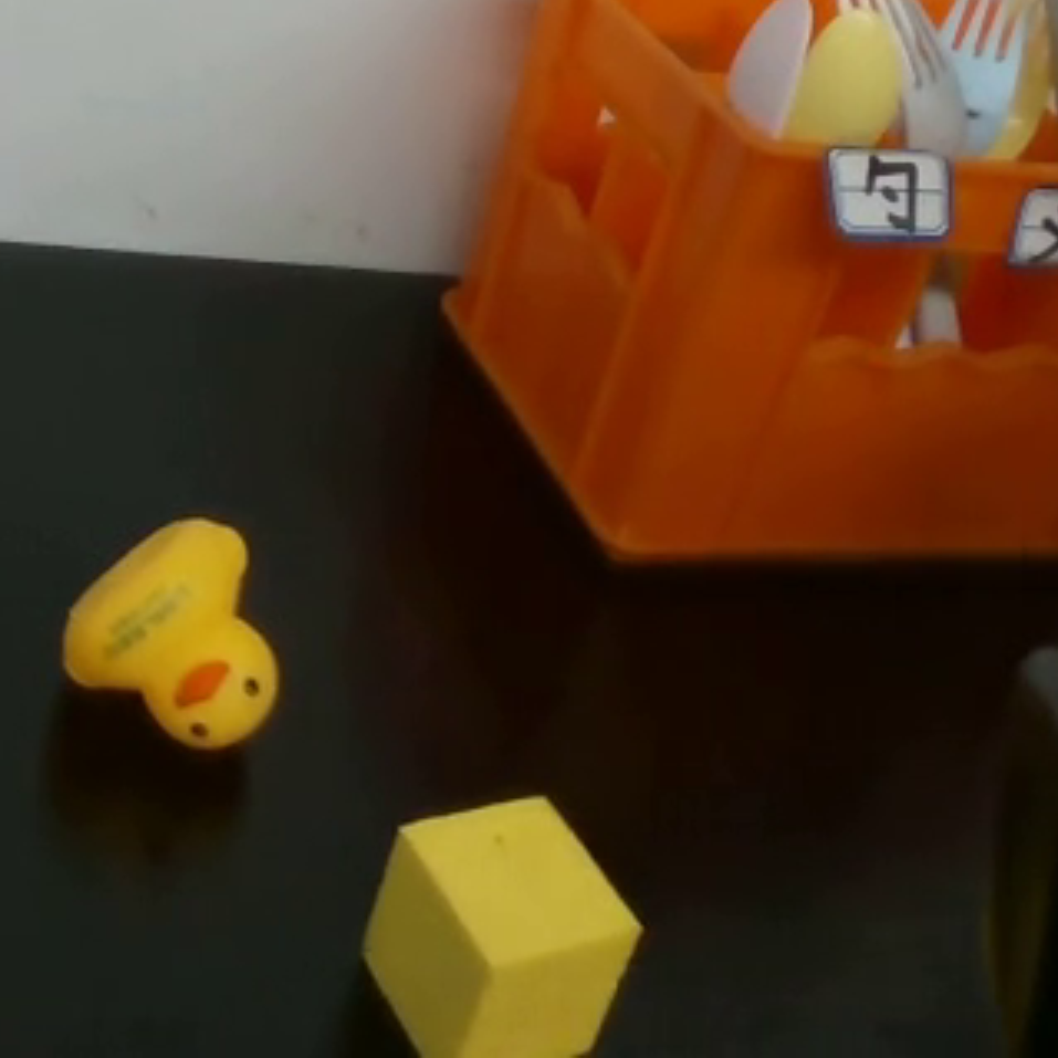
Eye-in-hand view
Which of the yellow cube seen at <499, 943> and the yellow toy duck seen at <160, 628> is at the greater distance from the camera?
the yellow toy duck

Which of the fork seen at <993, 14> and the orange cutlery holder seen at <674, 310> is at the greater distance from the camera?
the fork

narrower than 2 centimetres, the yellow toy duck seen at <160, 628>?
no

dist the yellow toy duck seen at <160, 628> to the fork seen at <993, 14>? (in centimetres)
~37 centimetres

